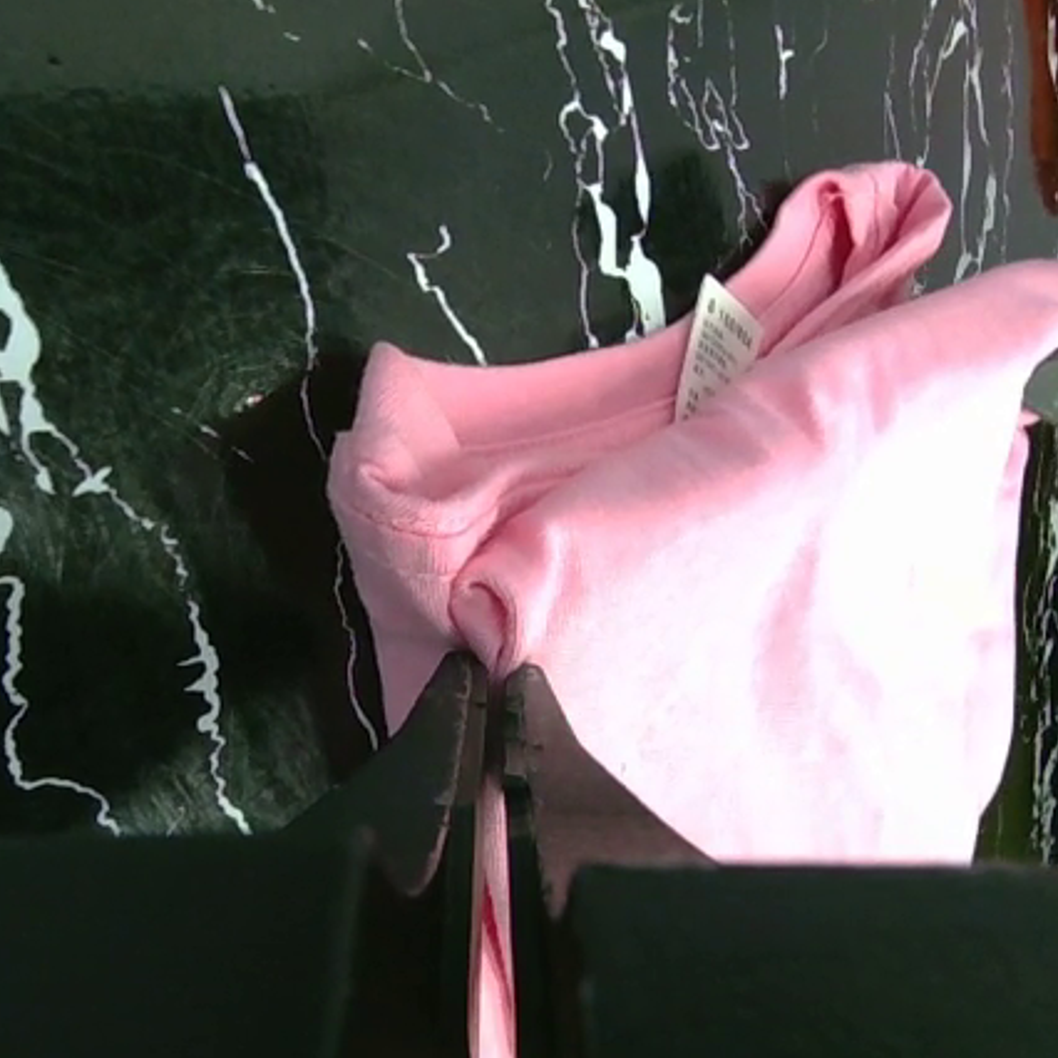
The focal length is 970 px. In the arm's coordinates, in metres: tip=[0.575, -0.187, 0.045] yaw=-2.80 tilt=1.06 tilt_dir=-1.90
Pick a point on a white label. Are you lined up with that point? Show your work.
White label: pixel (723, 336)
Going straight down, the gripper lands at: (385, 654)
Gap right in the image ≈ 0.088 m
Gap up in the image ≈ 0.061 m
Image right, in the arm's axes = (cos(yaw), sin(yaw)) = (cos(-2.80), sin(-2.80)) = (-0.942, -0.335)
Image up, in the arm's axes = (-sin(yaw), cos(yaw)) = (0.335, -0.942)
Move = gap right × image right + gap up × image up = 0.088 × (-0.942, -0.335) + 0.061 × (0.335, -0.942) = (-0.062, -0.087) m
Goal = tip + move = (0.575, -0.187) + (-0.062, -0.087) = (0.513, -0.274) m
Distance to move = √((-0.062)² + (-0.087)²) = 0.107 m
Lined up (within 0.02 m)? 0.107 ≥ 0.02, so no
